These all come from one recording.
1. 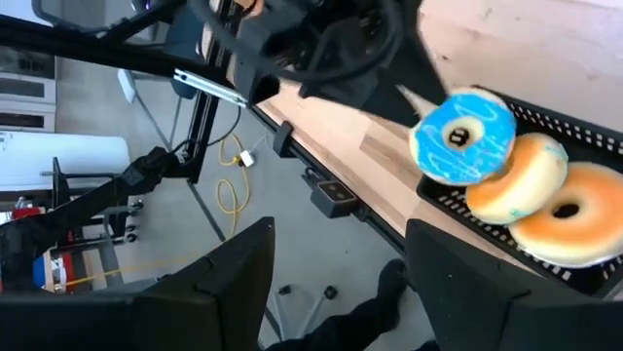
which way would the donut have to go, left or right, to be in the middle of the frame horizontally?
Left.
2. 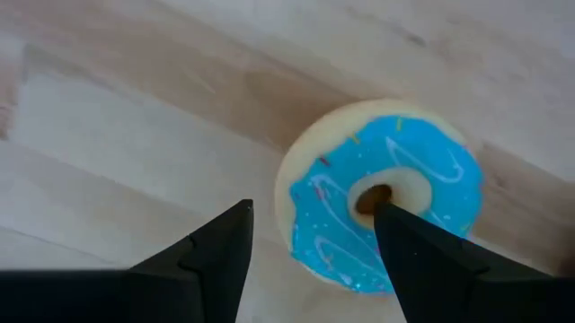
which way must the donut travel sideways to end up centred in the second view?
Left.
